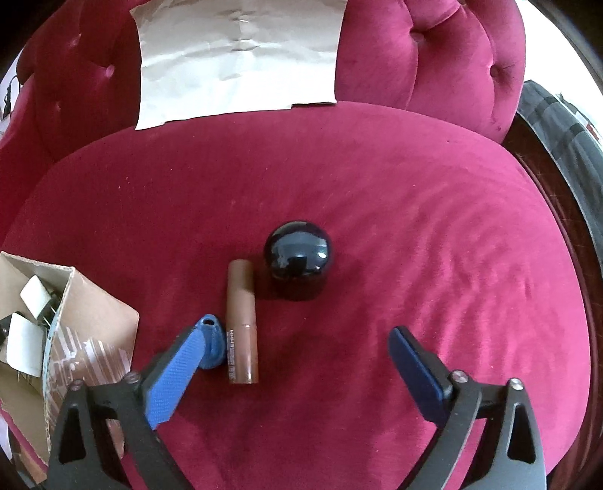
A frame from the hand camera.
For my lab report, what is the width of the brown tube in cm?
Approx. 1.7 cm.
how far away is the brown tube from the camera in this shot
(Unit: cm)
Approx. 12.3 cm.
